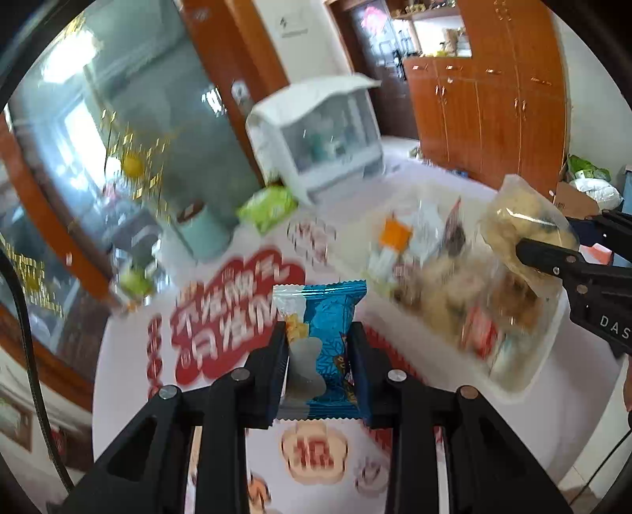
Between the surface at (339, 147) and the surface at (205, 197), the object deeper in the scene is the surface at (205, 197).
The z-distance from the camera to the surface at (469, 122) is 1.328 meters.
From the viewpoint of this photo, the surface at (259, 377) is 0.077 meters away.
